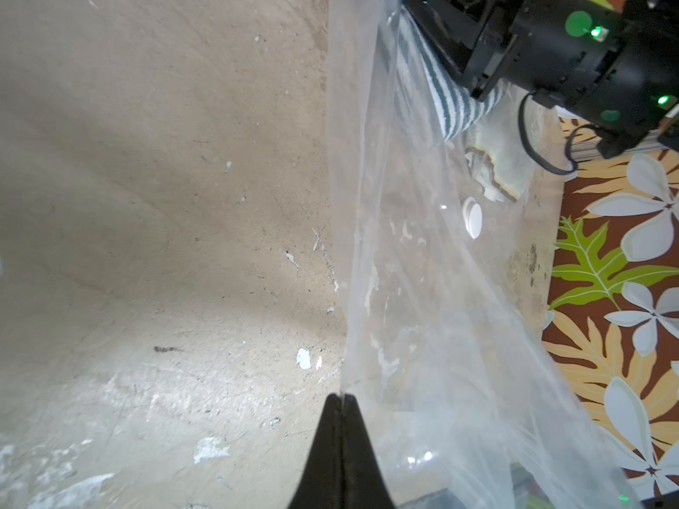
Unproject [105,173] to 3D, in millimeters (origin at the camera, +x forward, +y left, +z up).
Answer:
(130, 106, 34)

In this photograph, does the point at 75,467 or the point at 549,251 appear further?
the point at 549,251

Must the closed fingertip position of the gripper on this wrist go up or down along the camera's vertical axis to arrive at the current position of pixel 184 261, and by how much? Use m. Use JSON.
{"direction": "up", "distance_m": 0.046}

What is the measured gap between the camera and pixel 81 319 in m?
0.129

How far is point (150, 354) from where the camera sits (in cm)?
14.7

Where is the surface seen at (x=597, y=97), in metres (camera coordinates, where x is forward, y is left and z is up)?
(0.188, -0.174, 0.099)

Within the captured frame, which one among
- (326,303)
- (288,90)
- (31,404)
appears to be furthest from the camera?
(326,303)

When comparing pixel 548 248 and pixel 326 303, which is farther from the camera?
pixel 548 248

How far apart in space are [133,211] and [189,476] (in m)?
0.140

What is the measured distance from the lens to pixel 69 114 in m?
0.121

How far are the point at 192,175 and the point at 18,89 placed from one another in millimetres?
65

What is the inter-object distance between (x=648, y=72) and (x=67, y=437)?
363 mm

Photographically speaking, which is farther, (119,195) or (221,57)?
(221,57)

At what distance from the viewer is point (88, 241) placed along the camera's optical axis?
12.8cm

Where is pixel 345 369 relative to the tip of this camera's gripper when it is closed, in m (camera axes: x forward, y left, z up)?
(0.144, -0.004, -0.041)

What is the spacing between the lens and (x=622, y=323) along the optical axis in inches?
24.18

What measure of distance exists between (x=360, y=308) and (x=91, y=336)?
0.570ft

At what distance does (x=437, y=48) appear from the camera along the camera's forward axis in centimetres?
23.3

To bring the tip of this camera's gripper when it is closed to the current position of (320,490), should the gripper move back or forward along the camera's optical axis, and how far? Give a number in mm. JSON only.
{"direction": "back", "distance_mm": 36}

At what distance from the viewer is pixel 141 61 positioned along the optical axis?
0.443 feet

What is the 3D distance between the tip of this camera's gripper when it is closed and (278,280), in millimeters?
110

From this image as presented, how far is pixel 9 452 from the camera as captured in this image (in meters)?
0.118

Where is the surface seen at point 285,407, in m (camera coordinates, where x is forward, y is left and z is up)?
(0.204, 0.038, -0.101)

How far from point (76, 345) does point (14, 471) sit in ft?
0.161

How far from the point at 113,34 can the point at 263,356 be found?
17.5 cm

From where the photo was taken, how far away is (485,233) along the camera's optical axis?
15.85 inches

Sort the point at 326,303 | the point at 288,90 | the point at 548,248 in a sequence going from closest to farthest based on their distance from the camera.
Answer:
the point at 288,90, the point at 326,303, the point at 548,248
